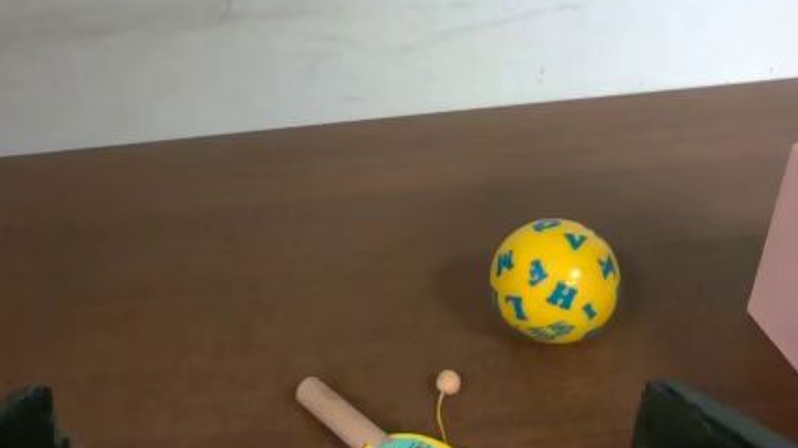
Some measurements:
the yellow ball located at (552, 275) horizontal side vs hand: right
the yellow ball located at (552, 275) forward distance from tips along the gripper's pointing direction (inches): 7.6
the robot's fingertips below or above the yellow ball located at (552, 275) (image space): below
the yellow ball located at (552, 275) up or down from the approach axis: down
